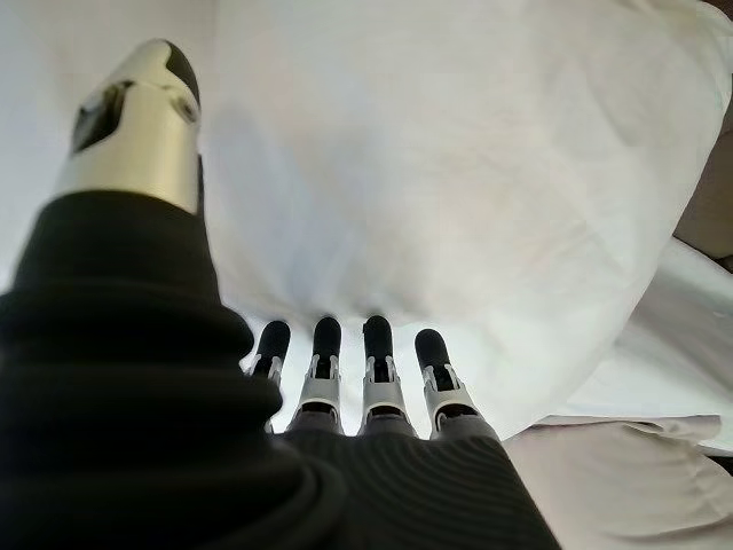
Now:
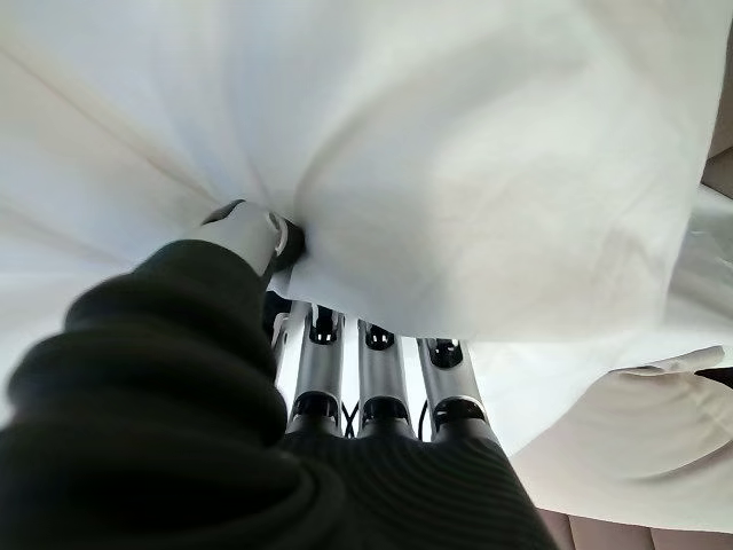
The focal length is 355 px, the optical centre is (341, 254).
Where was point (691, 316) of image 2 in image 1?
[693, 377]
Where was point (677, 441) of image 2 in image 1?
[664, 506]
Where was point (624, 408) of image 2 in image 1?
[618, 459]
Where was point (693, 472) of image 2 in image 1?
[674, 541]
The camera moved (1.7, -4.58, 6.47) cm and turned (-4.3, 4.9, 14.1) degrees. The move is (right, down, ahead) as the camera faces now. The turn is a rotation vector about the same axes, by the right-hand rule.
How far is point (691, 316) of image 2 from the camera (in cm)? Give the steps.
Same point in image 1: (693, 377)
Lens distortion: too large to triangulate
Estimated depth ~ 31.8 cm
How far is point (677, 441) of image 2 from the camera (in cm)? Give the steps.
Same point in image 1: (664, 506)
Lens distortion: too large to triangulate
Estimated depth ~ 41.0 cm
